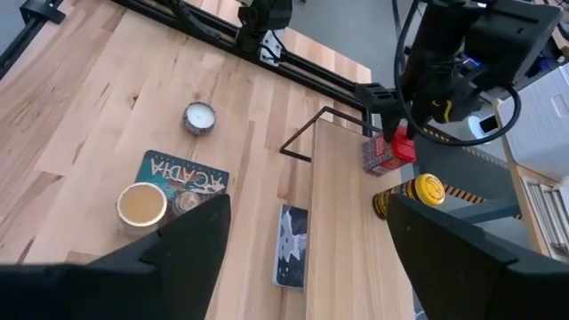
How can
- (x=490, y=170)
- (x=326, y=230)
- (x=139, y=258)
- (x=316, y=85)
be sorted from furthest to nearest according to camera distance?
(x=490, y=170) → (x=316, y=85) → (x=326, y=230) → (x=139, y=258)

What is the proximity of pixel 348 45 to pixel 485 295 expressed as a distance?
234.9 cm

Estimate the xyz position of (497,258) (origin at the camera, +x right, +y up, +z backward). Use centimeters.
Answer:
(4.6, -2.1, -6.2)

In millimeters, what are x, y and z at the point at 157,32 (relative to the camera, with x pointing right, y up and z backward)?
(-266, 267, -611)

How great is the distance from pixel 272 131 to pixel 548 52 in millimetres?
3156

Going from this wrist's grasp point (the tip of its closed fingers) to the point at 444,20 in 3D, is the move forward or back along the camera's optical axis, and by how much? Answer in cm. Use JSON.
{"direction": "forward", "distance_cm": 23.4}

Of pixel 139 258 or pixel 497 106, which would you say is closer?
pixel 139 258

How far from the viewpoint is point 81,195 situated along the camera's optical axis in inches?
17.22

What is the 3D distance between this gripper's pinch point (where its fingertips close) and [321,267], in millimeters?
335

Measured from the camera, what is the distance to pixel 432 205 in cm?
41.9

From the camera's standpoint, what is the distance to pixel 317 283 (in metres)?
0.401

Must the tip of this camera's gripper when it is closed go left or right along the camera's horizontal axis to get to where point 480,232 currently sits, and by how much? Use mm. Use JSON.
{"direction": "right", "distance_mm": 40}

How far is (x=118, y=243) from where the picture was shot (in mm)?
433

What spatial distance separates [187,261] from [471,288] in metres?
0.067

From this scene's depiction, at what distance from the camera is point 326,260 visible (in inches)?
16.57

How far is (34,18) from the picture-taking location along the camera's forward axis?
50.6cm

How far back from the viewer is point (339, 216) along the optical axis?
461mm

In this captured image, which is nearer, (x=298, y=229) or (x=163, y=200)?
(x=163, y=200)

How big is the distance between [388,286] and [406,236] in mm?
416

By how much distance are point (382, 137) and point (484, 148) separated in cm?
242.4

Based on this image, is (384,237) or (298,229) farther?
(298,229)

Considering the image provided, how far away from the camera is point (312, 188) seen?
46.1 centimetres

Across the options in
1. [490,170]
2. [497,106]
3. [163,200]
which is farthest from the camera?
[490,170]

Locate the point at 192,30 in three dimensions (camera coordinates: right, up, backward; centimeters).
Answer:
(-20.0, 28.2, -63.7)

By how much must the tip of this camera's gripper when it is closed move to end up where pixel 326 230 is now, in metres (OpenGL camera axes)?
(0.054, -0.090, -0.331)

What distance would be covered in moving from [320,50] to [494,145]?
2407mm

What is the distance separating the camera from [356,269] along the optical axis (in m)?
0.437
